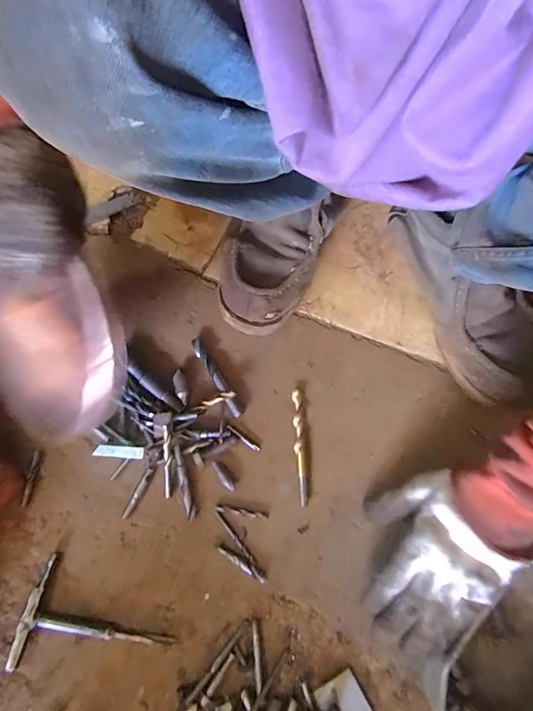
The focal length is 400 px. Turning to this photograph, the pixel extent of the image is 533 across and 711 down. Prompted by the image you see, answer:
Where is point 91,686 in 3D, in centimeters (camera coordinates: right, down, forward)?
(-16.3, 30.8, 36.9)

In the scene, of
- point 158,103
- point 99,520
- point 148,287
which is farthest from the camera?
point 148,287

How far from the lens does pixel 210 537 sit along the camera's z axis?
424 mm

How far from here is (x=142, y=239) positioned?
1.734ft

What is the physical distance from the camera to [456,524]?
13.83 inches

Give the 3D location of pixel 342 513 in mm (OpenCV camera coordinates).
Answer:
(83, 171, 429)

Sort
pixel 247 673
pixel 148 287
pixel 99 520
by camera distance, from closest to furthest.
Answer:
pixel 247 673
pixel 99 520
pixel 148 287

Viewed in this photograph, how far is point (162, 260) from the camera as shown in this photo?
51.9 cm

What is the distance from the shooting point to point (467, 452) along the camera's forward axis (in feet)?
1.438

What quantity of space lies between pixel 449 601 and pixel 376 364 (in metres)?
0.243

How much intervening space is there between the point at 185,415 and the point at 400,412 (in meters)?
0.248

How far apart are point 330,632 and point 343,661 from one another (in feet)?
0.087

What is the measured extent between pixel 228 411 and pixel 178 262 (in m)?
0.210

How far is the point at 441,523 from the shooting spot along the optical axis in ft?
1.179

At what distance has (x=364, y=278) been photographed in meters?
0.514

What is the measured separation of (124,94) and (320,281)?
37.8 centimetres

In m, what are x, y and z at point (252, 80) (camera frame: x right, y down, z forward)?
(-0.006, -0.118, 0.170)

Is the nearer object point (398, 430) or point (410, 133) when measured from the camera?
point (410, 133)

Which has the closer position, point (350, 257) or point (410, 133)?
point (410, 133)

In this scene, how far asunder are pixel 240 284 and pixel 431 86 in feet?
0.964

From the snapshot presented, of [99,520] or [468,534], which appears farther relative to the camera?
[99,520]

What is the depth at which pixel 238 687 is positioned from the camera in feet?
1.219

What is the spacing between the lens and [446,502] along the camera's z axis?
14.27 inches
